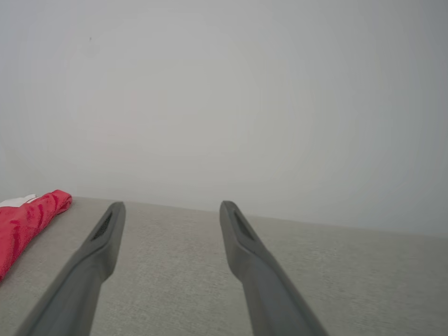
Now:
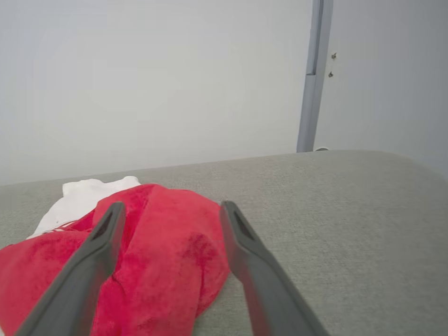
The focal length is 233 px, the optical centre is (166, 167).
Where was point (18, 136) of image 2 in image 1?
[146, 153]
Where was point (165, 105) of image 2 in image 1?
[322, 148]
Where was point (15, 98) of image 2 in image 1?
[154, 117]
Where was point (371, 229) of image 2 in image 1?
out of view
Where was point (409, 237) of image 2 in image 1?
out of view
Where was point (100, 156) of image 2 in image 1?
[224, 189]
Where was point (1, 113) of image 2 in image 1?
[137, 129]
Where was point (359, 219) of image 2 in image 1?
out of view
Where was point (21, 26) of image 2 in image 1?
[180, 48]
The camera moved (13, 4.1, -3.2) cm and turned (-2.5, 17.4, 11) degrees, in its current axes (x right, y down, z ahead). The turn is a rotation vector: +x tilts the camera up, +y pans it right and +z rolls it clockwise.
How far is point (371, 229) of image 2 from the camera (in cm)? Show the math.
In image 1: out of view, so can't triangulate
Estimated depth: about 22.1 cm
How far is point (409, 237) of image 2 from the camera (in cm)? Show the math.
In image 1: out of view, so can't triangulate
Estimated depth: about 20.6 cm
